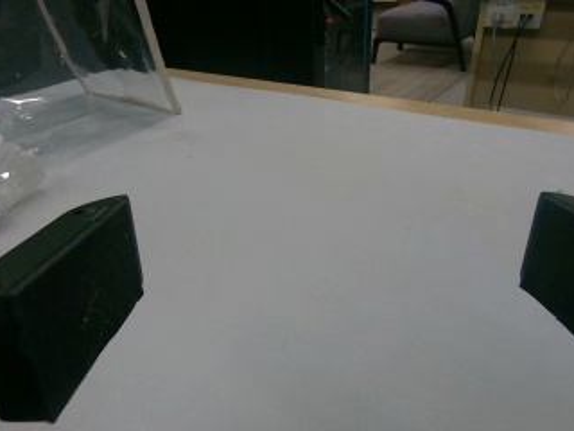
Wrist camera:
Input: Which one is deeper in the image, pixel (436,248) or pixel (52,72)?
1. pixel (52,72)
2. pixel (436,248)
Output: 1.
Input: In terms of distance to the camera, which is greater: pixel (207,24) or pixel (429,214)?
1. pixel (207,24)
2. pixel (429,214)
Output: 1.
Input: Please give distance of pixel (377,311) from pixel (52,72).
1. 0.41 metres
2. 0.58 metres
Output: 2.
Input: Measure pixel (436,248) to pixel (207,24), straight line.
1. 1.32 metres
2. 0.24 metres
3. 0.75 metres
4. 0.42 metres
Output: 1.
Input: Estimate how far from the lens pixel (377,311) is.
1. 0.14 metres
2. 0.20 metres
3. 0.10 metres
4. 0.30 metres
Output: 2.
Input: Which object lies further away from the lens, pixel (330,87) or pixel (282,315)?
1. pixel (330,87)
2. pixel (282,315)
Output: 1.
